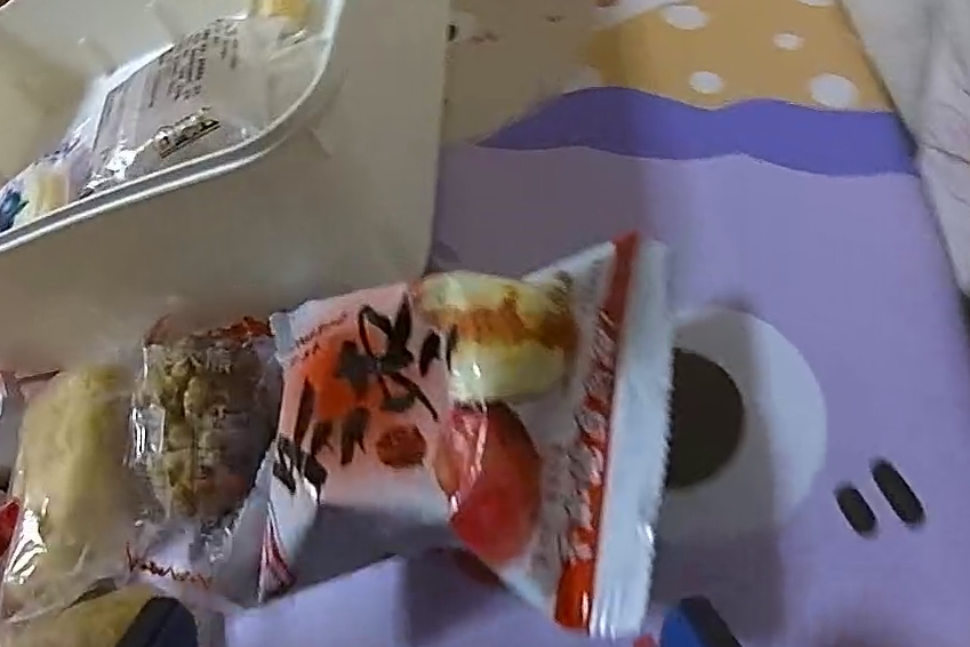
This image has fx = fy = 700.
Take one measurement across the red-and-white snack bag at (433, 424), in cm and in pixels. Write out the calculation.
Real size ≈ 8.3 cm
Opposite edges: (280, 416), (666, 437)
Size in the image = √((666 − 280)² + (437 − 416)²) = 387 px
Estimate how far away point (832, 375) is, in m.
0.164
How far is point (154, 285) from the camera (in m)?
0.199
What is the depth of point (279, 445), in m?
0.154
